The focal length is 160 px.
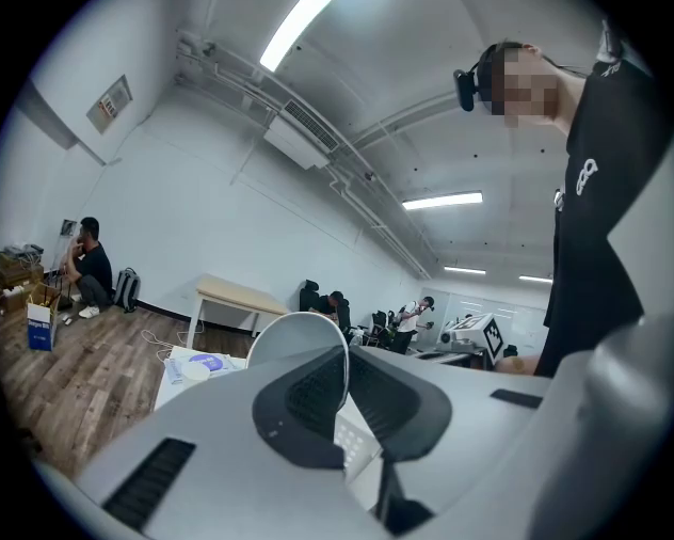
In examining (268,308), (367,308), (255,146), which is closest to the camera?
(268,308)

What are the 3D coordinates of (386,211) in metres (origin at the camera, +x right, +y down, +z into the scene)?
(1.236, -1.460, 3.794)

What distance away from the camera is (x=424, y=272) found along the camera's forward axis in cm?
496.9

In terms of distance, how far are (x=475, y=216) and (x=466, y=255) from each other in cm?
212.8

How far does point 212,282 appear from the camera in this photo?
1.564m

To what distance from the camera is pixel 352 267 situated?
3631mm

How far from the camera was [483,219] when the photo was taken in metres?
2.793

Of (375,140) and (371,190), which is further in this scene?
(371,190)

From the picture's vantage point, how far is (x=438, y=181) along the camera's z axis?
2508 mm

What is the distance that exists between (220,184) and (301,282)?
6.621 feet

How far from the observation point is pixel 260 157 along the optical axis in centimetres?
211.2

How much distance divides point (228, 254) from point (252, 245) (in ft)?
1.195

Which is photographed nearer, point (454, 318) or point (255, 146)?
point (255, 146)

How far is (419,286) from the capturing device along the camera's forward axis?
18.915 feet

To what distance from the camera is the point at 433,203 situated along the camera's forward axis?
6.903ft

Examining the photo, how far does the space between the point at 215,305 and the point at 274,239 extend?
4.368 feet

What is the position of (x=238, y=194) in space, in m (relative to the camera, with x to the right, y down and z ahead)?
(-1.435, -1.090, 2.013)

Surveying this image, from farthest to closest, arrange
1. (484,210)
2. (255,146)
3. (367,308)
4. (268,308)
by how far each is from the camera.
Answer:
(367,308) → (484,210) → (255,146) → (268,308)

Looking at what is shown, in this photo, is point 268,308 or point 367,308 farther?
point 367,308

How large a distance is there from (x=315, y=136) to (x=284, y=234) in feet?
5.049

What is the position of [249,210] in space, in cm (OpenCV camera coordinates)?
(-130.7, -87.7, 214.9)

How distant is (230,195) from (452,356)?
106.67 inches

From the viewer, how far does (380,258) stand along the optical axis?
4.274 meters
